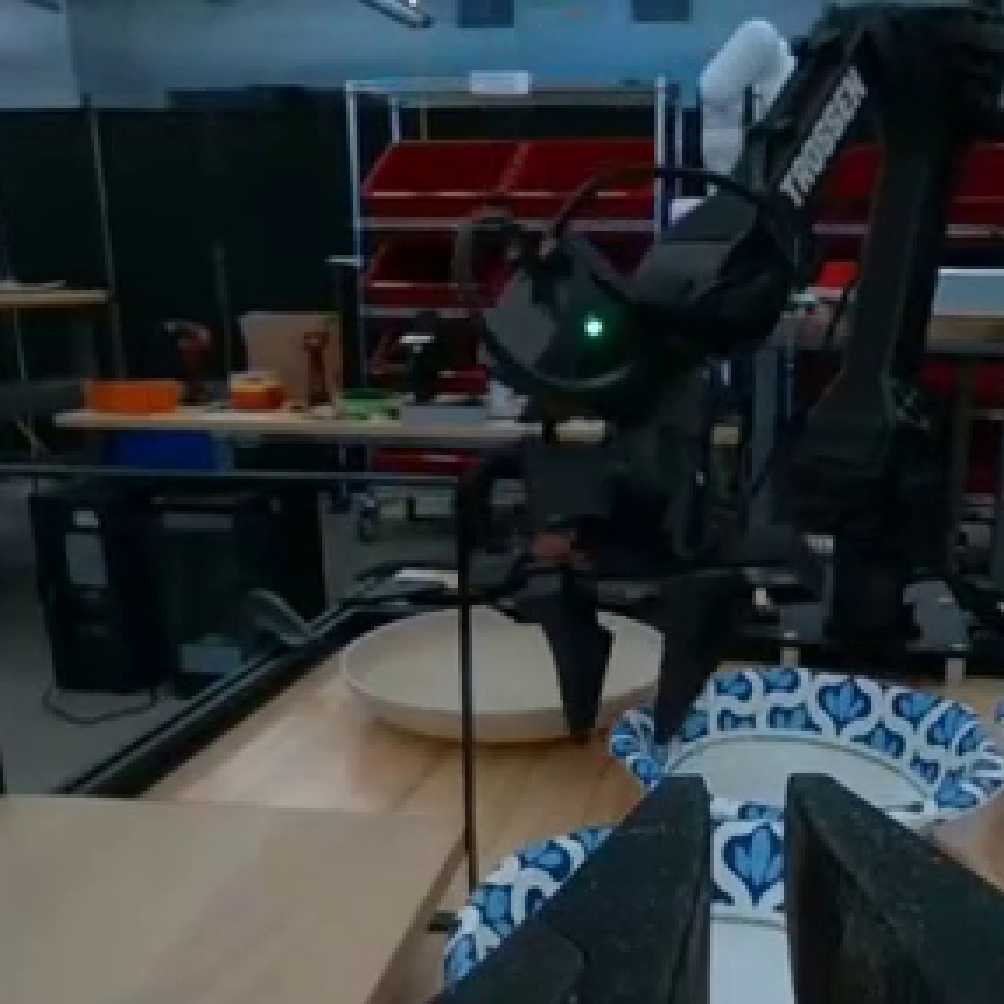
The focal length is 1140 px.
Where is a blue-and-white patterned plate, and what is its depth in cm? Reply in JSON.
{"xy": [781, 722], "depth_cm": 56.9}
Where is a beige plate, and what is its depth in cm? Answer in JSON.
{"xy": [400, 662], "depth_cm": 70.0}
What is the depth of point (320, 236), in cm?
364.2
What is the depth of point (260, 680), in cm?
69.1
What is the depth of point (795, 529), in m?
0.523
